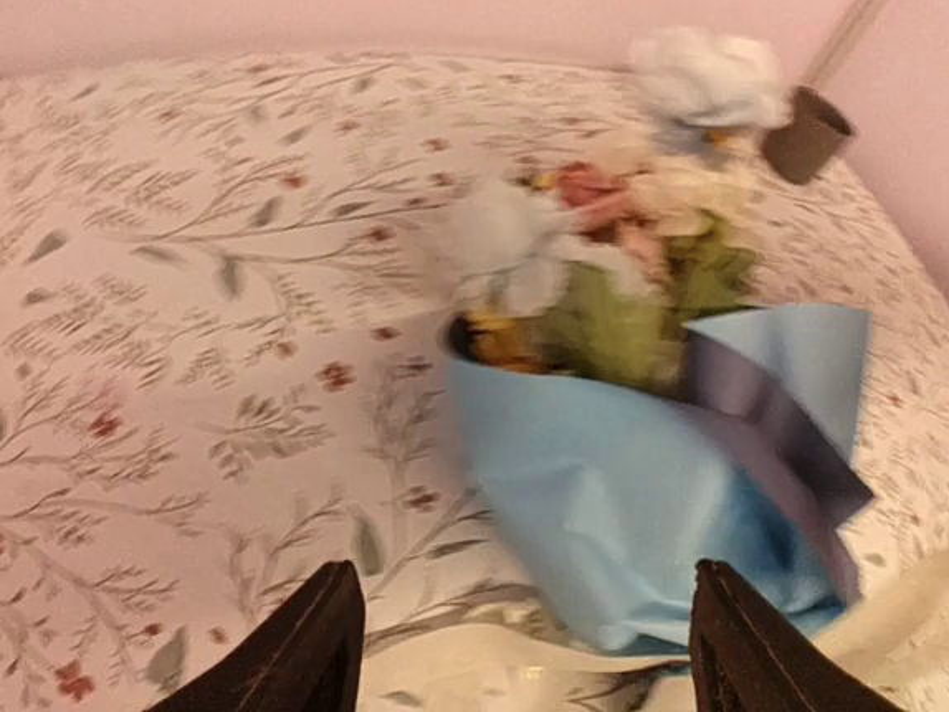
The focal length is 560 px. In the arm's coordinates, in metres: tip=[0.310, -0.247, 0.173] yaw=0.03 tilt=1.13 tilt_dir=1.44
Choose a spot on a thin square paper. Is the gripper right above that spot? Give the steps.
Thin square paper: at (629, 498)
Going straight down, the gripper lands at: (402, 639)
Gap right in the picture ≈ 0.064 m
Gap up in the picture ≈ 0.048 m
Picture right, in the arm's axes = (cos(yaw), sin(yaw)) = (cos(0.03), sin(0.03)) = (1.000, 0.030)
Picture up, in the arm's axes = (-sin(yaw), cos(yaw)) = (-0.030, 1.000)
Move = gap right * picture right + gap up * picture up = 0.064 * (1.000, 0.030) + 0.048 * (-0.030, 1.000) = (0.063, 0.050) m
New position = tip + move = (0.310, -0.247) + (0.063, 0.050) = (0.373, -0.197) m
Distance to move = sqrt(0.063^2 + 0.050^2) = 0.080 m
Lined up (within 0.02 m)? 0.080 >= 0.02, so no
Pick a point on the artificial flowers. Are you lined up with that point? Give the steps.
Artificial flowers: at (612, 250)
Going straight down, the gripper lands at: (402, 639)
Gap right in the picture ≈ 0.058 m
Gap up in the picture ≈ 0.151 m
Picture right, in the arm's axes = (cos(yaw), sin(yaw)) = (cos(0.03), sin(0.03)) = (1.000, 0.030)
Picture up, in the arm's axes = (-sin(yaw), cos(yaw)) = (-0.030, 1.000)
Move = gap right * picture right + gap up * picture up = 0.058 * (1.000, 0.030) + 0.151 * (-0.030, 1.000) = (0.053, 0.153) m
New position = tip + move = (0.310, -0.247) + (0.053, 0.153) = (0.363, -0.094) m
Distance to move = sqrt(0.053^2 + 0.153^2) = 0.162 m
Lined up (within 0.02 m)? 0.162 >= 0.02, so no
